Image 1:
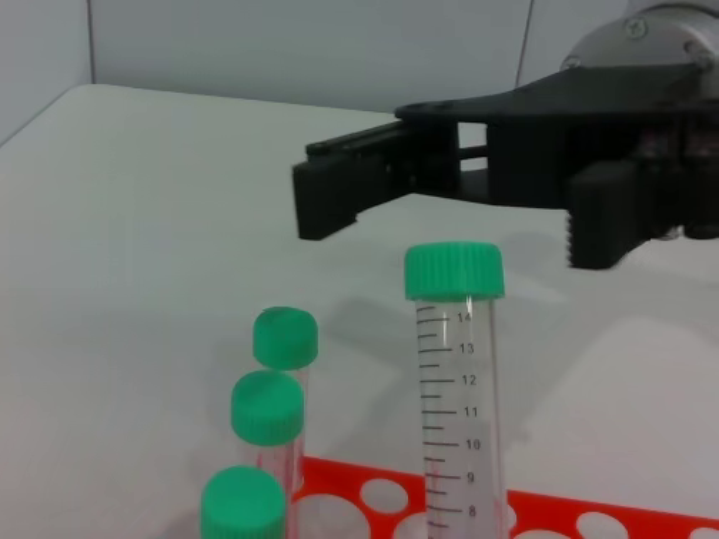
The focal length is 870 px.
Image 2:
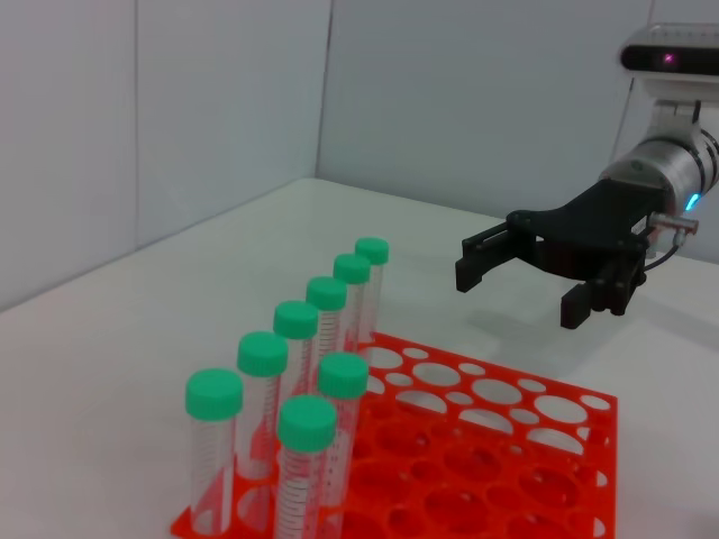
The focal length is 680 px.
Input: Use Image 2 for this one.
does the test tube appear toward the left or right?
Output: Left
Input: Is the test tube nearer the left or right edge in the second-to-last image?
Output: Left
